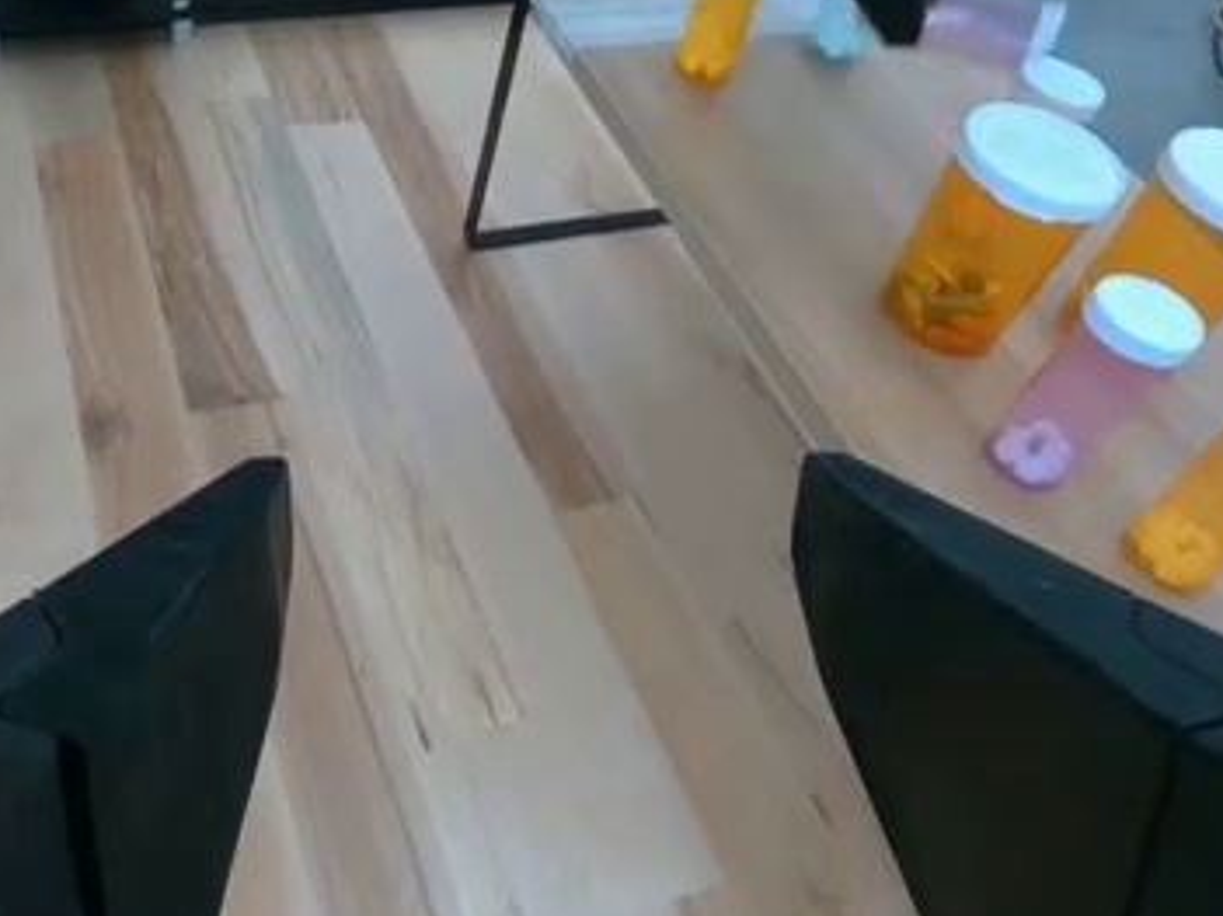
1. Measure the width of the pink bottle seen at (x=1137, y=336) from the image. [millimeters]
about 24 mm
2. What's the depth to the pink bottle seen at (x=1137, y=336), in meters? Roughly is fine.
about 0.27 m
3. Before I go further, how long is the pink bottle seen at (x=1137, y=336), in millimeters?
about 66 mm
